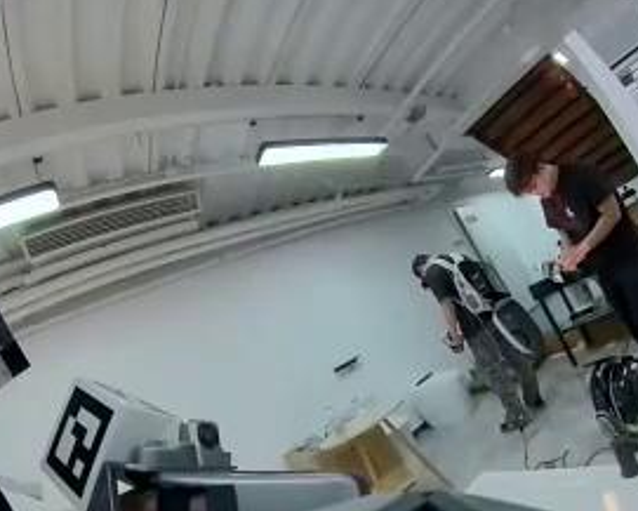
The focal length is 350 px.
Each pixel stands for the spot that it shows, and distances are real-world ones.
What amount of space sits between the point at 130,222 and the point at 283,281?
4.811 ft

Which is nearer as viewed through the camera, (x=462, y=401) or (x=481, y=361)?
(x=481, y=361)

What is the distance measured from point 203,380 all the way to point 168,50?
2.265 metres

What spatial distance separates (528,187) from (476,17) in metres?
1.277

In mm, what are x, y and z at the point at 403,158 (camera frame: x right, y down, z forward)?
(882, -1074, 3803)

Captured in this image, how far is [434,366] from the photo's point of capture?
3584mm

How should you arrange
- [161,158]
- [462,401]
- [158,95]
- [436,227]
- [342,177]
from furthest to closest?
[436,227] → [342,177] → [462,401] → [161,158] → [158,95]

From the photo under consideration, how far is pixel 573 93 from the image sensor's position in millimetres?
2834

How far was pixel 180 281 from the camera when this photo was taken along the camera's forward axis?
3.114 meters

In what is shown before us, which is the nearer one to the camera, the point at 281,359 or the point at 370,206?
the point at 281,359

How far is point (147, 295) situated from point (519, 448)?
302.7cm

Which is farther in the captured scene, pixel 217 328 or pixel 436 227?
pixel 436 227

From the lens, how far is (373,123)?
309.7 cm

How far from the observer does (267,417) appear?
2829mm

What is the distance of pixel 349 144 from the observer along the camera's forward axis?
2653 millimetres

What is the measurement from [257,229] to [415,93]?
168.3cm

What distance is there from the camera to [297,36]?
6.548 ft

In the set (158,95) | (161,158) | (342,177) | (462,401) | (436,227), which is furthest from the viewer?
(436,227)

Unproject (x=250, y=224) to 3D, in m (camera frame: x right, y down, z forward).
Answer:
(-0.576, -0.260, 3.116)

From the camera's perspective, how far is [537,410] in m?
2.008

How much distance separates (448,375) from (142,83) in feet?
10.322

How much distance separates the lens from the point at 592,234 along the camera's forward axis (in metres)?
1.284

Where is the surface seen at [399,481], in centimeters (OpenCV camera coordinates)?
(46.2, 150.2, 202.1)
